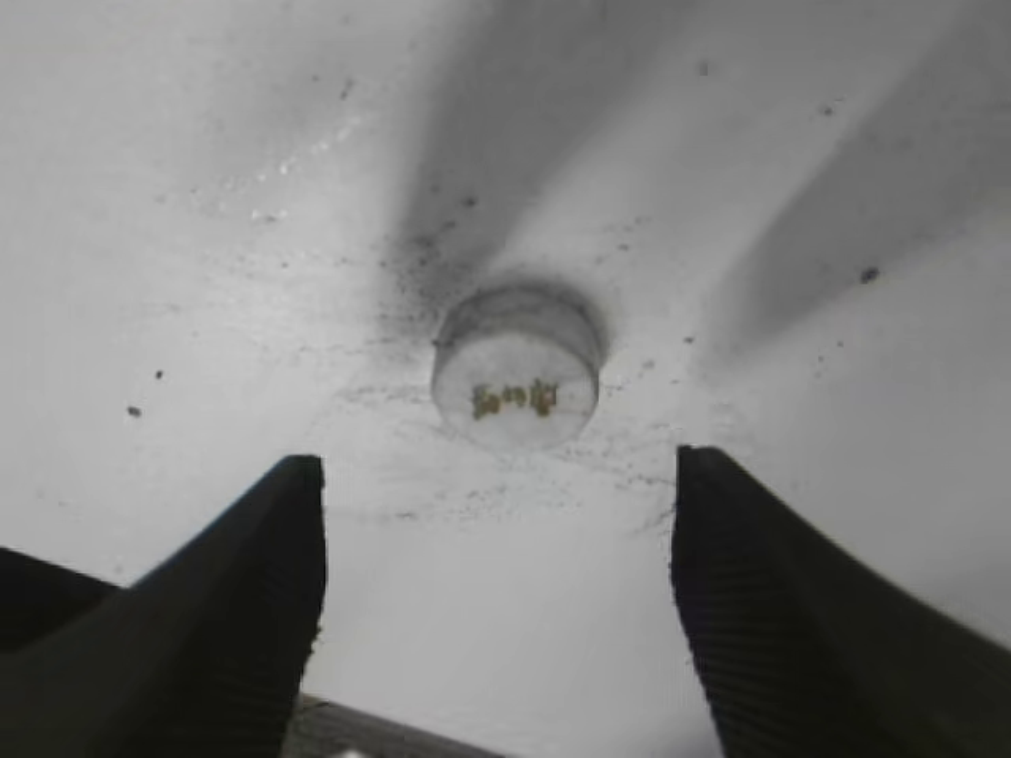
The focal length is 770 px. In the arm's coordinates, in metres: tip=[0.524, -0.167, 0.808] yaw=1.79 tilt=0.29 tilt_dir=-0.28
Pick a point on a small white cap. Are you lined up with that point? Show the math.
Small white cap: pixel (518, 365)
Spot straight below the gripper: (515, 425)
Error right in the image ≈ 0.000 m
Error up in the image ≈ 0.014 m
Image right, in the arm's axes = (cos(yaw), sin(yaw)) = (cos(1.79), sin(1.79)) = (-0.217, 0.976)
Image up, in the arm's axes = (-sin(yaw), cos(yaw)) = (-0.976, -0.217)
Move = error right × image right + error up × image up = 0.000 × (-0.217, 0.976) + 0.014 × (-0.976, -0.217) = (-0.014, -0.003) m
New position = tip + move = (0.524, -0.167) + (-0.014, -0.003) = (0.510, -0.170) m
Distance to move = √((-0.014)² + (-0.003)²) = 0.014 m
Lined up (within 0.02 m)? 0.014 < 0.02, so yes
